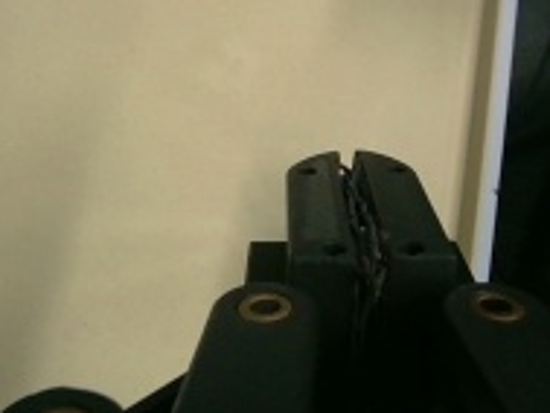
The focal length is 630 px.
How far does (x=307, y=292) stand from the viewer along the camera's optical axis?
82 millimetres

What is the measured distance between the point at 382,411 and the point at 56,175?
210 mm

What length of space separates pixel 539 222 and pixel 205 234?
7.47 inches

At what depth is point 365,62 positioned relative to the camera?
1.023 feet

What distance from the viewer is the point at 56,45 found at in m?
0.273

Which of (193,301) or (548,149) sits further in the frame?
(548,149)

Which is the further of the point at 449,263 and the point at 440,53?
the point at 440,53

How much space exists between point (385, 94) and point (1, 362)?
8.16 inches

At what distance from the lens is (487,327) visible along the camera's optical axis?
0.223ft

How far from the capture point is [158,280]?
0.263 m

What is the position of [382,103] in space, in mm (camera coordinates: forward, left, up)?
(309, -53, 51)

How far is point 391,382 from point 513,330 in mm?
21

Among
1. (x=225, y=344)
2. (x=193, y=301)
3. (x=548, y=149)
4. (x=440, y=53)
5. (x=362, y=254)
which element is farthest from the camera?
(x=548, y=149)

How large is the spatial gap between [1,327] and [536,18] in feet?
1.205

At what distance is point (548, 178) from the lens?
360mm

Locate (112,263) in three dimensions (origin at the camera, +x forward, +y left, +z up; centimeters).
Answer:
(26.0, 6.6, -2.3)

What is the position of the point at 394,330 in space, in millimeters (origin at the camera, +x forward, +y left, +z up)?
(81, -15, -16)

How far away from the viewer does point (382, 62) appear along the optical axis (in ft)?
1.032

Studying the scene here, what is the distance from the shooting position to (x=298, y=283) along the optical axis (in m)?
0.082

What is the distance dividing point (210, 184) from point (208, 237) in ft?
0.077

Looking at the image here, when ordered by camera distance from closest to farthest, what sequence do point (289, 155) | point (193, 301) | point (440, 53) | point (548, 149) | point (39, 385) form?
point (39, 385), point (193, 301), point (289, 155), point (440, 53), point (548, 149)

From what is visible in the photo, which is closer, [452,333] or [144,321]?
[452,333]

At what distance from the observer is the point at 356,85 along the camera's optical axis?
0.308m
